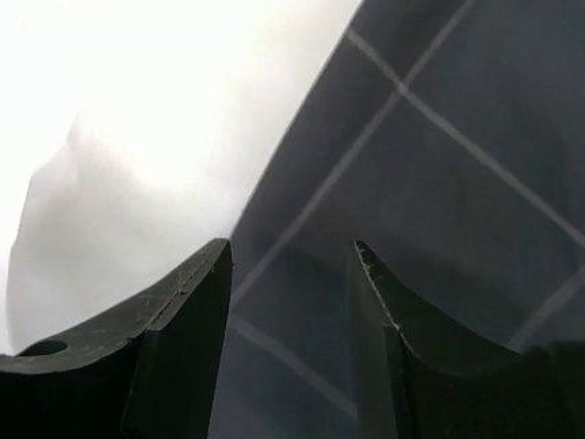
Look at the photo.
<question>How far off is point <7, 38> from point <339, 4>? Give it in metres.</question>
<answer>0.190 metres.</answer>
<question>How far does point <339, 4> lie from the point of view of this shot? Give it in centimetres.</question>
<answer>26.5 centimetres.</answer>
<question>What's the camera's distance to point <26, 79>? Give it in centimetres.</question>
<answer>30.3 centimetres.</answer>
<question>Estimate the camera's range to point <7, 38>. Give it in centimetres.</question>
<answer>30.0 centimetres.</answer>
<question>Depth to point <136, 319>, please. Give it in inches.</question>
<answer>3.6 inches.</answer>
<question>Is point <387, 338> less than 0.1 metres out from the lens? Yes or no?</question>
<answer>Yes.</answer>
